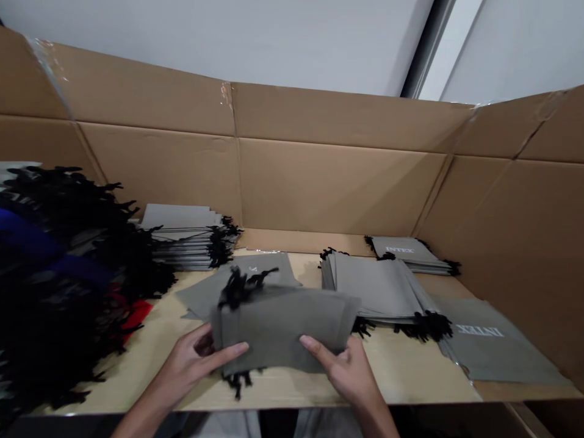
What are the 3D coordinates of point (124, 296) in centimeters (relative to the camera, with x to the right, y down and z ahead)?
(-30.1, 18.8, 38.3)

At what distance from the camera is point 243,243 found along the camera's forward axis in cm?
68.8

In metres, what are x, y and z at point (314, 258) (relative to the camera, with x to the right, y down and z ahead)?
(0.077, 0.172, 0.627)

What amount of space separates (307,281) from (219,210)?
0.477 m

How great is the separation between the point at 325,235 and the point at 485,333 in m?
0.535

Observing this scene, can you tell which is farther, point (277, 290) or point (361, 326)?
point (361, 326)

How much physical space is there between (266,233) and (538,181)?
2.542 feet

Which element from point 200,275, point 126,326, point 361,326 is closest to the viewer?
point 361,326

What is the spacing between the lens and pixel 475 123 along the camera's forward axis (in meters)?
0.505

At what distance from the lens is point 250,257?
2.011 ft

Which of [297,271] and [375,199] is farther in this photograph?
[375,199]

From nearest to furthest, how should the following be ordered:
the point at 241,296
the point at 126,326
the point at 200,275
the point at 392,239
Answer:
the point at 241,296 < the point at 126,326 < the point at 200,275 < the point at 392,239

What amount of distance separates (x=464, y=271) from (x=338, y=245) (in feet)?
1.257

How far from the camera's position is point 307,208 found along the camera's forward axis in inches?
29.29

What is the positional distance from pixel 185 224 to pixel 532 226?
0.884 meters

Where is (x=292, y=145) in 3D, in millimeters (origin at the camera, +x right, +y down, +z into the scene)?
(5, -327, 640)

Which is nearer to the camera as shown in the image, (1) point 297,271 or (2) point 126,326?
(2) point 126,326

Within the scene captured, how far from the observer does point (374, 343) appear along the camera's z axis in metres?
0.362

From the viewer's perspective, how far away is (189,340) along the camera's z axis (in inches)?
12.00

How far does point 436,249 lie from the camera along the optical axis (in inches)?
24.88

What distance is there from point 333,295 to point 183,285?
40.0 cm

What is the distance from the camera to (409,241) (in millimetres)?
695

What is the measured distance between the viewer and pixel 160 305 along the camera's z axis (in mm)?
449
